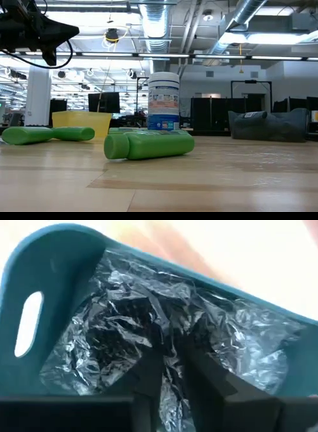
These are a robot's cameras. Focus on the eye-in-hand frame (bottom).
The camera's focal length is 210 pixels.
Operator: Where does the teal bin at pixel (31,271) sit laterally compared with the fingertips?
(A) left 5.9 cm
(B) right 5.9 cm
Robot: (A) left 5.9 cm
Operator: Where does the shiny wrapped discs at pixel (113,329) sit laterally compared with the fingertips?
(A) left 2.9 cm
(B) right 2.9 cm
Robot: (A) left 2.9 cm
